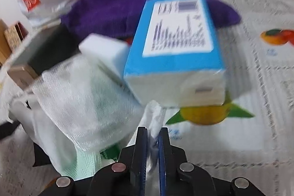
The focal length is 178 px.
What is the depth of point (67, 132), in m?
0.14
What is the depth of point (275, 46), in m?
0.20
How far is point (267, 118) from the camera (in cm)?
14.7
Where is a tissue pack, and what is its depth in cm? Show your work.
Pixel: (177, 46)
Endpoints: (127, 55), (219, 47)
Size in the image = sqrt((219 - 127)**2 + (55 - 47)**2) = 92 px
Real size ~ 8.7 cm
Distance = focal length * real size / size in the image = 178 * 8.7 / 92 = 16.8 cm
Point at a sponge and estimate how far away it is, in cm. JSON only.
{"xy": [106, 48], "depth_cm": 20.3}
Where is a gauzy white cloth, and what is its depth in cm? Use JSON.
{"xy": [88, 101], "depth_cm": 16.5}
